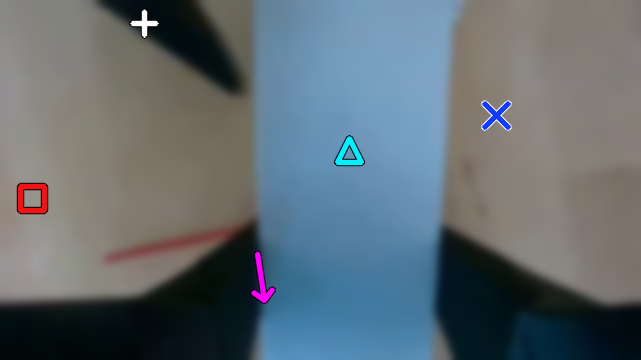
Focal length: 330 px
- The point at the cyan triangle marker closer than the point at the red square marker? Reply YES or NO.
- YES
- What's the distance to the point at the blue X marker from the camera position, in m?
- about 0.126 metres
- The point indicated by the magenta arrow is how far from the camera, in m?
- about 0.084 metres
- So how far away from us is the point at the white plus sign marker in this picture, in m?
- about 0.078 metres
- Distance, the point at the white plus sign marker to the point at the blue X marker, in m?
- about 0.122 metres
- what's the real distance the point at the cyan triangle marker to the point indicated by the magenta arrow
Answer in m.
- about 0.044 metres
